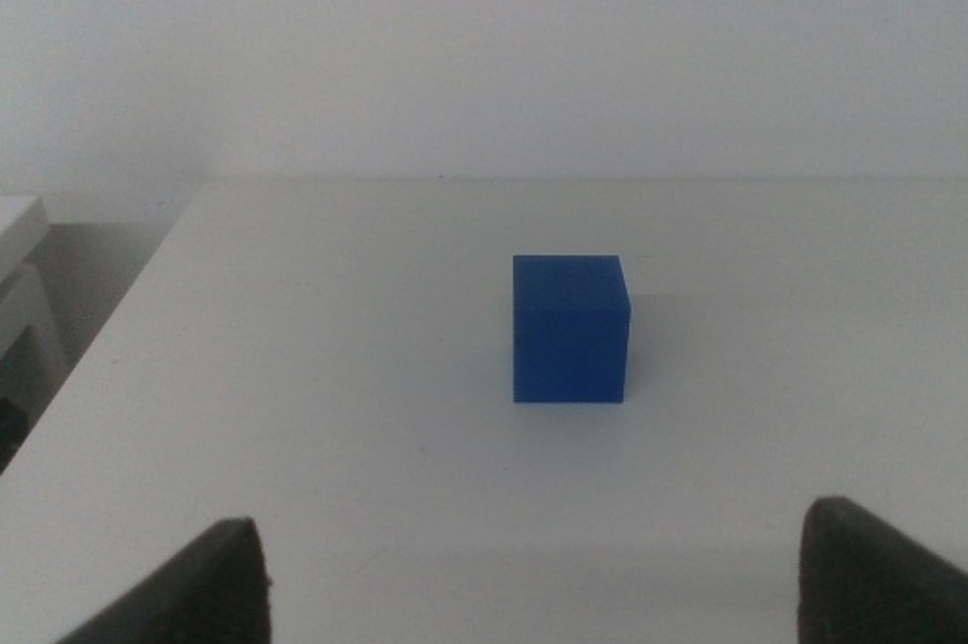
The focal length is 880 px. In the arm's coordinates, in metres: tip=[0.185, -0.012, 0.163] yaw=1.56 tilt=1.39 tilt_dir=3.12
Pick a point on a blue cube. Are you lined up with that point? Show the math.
Blue cube: pixel (572, 329)
Where the gripper would land if lowered straight down: below the picture
Offset right in the picture ~ 0.025 m
Offset up in the picture ~ 0.235 m
Picture right, in the arm's axes = (cos(yaw), sin(yaw)) = (cos(1.56), sin(1.56)) = (0.011, 1.000)
Picture up, in the arm's axes = (-sin(yaw), cos(yaw)) = (-1.000, 0.011)
Move = offset right * picture right + offset up * picture up = 0.025 * (0.011, 1.000) + 0.235 * (-1.000, 0.011) = (-0.235, 0.028) m
New position = tip + move = (0.185, -0.012) + (-0.235, 0.028) = (-0.050, 0.016) m
Distance to move = sqrt((-0.235)**2 + 0.028**2) = 0.237 m
Lined up (within 0.02 m)? 0.237 >= 0.02, so no
